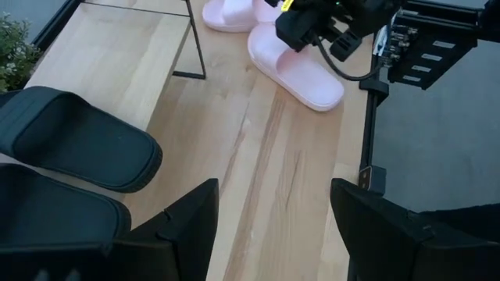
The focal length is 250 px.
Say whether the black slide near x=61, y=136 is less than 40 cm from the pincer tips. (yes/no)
Yes

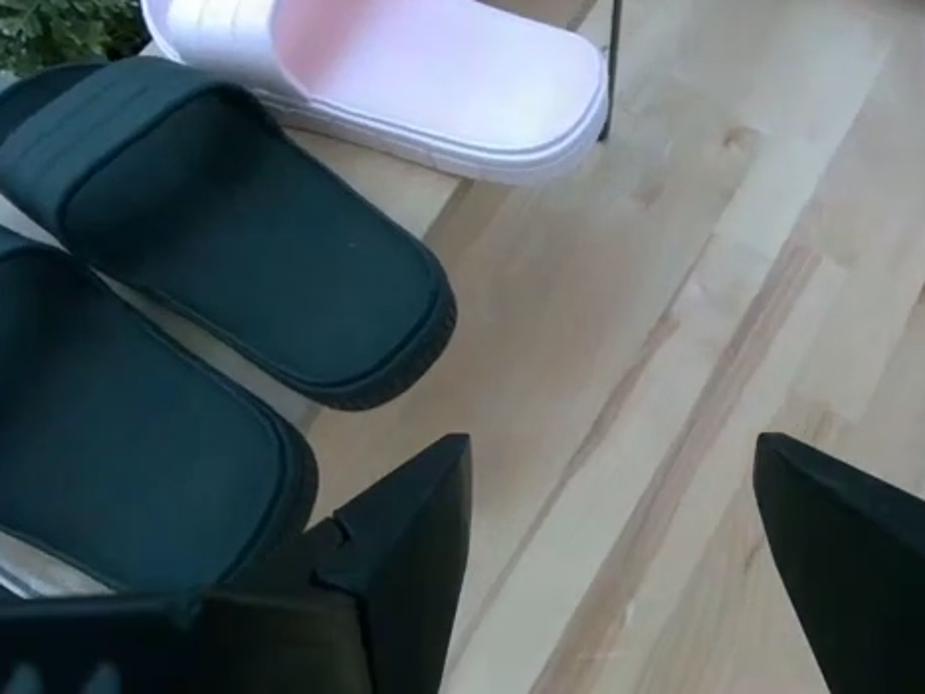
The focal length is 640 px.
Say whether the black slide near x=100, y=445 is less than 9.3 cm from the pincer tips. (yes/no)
No

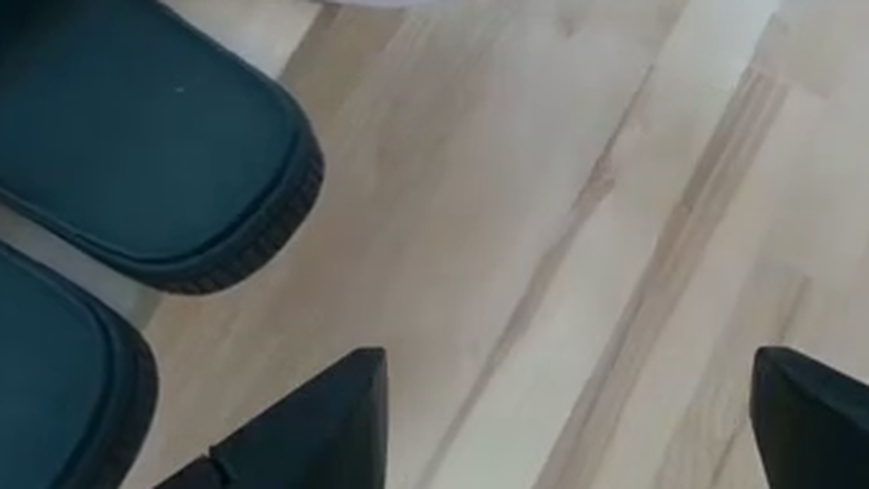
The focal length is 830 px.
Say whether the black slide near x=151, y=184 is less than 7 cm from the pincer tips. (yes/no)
No

